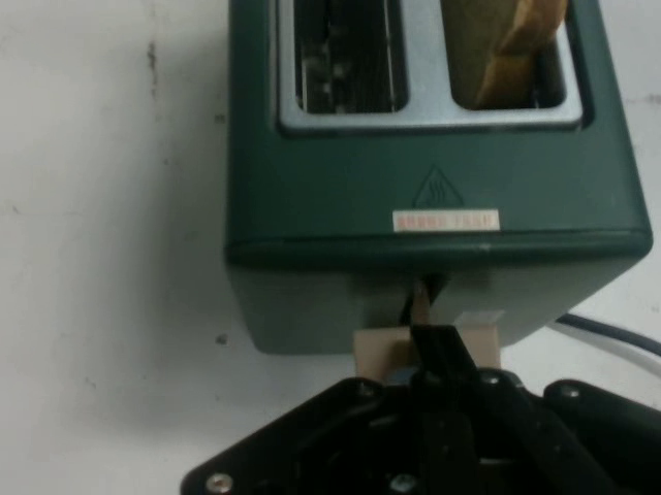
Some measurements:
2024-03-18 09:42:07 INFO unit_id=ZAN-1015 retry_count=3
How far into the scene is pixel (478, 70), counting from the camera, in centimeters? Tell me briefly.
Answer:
Pixel (478, 70) sits about 21.4 cm away.
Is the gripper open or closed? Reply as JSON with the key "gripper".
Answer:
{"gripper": "closed"}
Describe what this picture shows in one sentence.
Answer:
A black robot gripper is at the beige lever on the front of a dark green two-slot toaster, which has bread in one slot and stands on a scuffed white surface.
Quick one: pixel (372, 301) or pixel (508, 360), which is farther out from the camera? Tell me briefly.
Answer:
Pixel (508, 360).
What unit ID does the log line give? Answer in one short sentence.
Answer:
The unit ID is ZAN-1015.
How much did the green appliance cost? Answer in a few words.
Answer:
Can't tell from the photo.
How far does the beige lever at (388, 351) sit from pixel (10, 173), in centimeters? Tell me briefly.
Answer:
The distance is about 27.4 cm.
